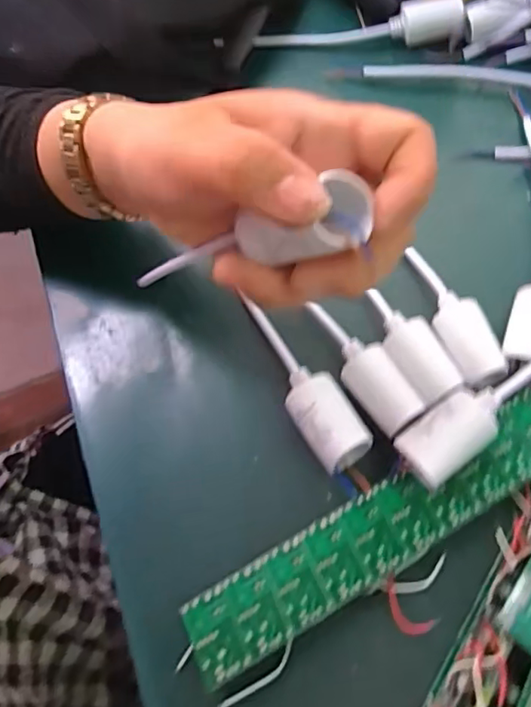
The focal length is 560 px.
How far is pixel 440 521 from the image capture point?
0.27 m

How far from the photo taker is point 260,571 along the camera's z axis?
0.28m

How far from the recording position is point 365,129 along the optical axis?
17.6 centimetres

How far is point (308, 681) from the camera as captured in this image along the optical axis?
27.7 cm

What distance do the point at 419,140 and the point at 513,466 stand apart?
17.3 cm

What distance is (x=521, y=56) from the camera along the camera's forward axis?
1.204 ft

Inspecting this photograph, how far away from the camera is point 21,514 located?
0.39m

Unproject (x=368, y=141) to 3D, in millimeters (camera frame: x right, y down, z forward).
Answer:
(36, -74, 177)

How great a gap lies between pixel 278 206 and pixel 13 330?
2.849 ft

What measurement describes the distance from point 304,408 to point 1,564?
5.95 inches

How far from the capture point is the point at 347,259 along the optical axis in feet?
0.60

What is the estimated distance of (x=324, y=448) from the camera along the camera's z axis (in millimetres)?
277

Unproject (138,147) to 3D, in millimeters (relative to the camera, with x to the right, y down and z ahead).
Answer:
(-43, -74, 191)

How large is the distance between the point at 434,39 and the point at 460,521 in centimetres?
33.4

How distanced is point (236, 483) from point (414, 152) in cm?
20.8

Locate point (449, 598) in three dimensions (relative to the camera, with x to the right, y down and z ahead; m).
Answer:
(0.088, 0.109, 0.270)

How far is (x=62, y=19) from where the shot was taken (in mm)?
376
